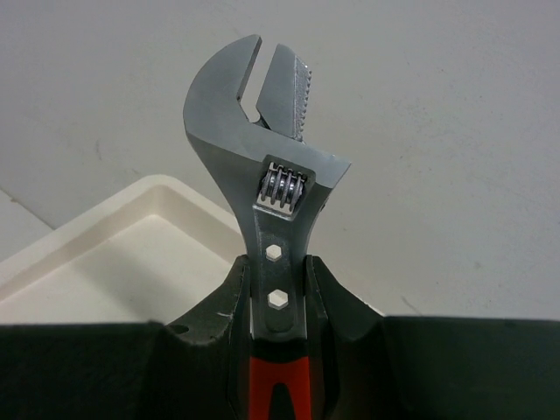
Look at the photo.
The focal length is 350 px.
Between the red-handled wrench at column 262, row 132 and the spot at pixel column 468, row 80, the greater distance from the camera belongs to the spot at pixel column 468, row 80.
From the lens, the spot at pixel column 422, row 37 is about 24.5cm away.
From the look of it, the spot at pixel column 331, row 90 is 28.7cm from the camera.
Between the spot at pixel column 349, row 149 and the spot at pixel column 115, row 108, the object deeper in the scene is the spot at pixel column 115, row 108.
Measured from the camera, the spot at pixel column 352, row 42 is 26.5cm away.
The distance from the camera to the spot at pixel column 136, row 197 is 30.2cm.
The real-world distance between the spot at pixel column 468, row 80 and the red-handled wrench at column 262, row 132 is approximately 20.0cm.
